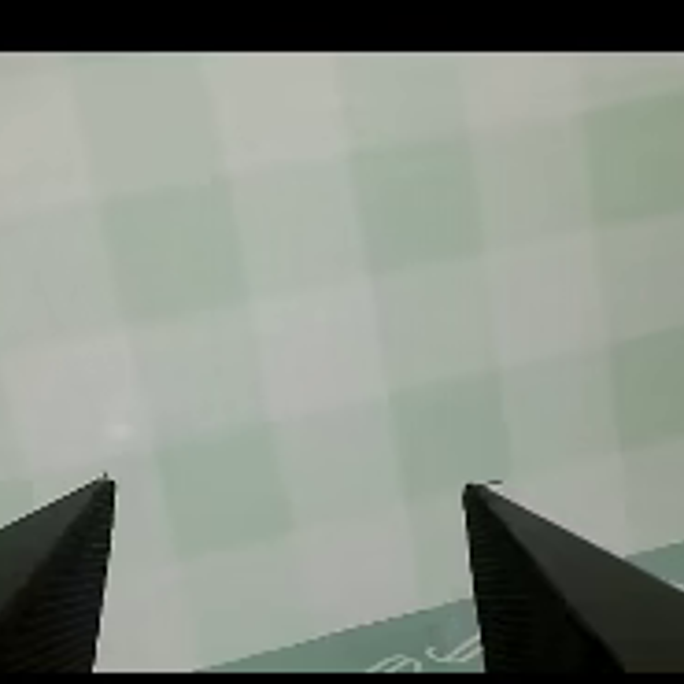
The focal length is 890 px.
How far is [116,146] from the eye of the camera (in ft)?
0.86

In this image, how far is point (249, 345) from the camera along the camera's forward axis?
279 millimetres

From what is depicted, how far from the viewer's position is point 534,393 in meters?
0.30

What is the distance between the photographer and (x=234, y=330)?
0.28 meters

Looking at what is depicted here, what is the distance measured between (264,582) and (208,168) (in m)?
0.13

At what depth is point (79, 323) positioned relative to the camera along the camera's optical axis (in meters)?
0.27

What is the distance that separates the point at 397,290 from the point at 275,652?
127mm

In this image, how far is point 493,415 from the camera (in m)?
0.30

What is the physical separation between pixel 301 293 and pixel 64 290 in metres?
0.07

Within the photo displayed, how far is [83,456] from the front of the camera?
27.1cm

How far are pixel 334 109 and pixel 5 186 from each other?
0.10m

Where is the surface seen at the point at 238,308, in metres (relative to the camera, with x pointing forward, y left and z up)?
(0.276, 0.032, 0.010)

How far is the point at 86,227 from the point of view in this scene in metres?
0.26

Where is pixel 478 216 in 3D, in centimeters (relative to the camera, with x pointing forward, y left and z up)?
(29.0, -4.4, 4.0)

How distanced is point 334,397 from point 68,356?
84 mm

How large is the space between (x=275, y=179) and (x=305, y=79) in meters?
0.03

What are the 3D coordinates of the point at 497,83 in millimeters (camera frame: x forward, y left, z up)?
(286, -49, 82)

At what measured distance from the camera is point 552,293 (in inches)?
11.78
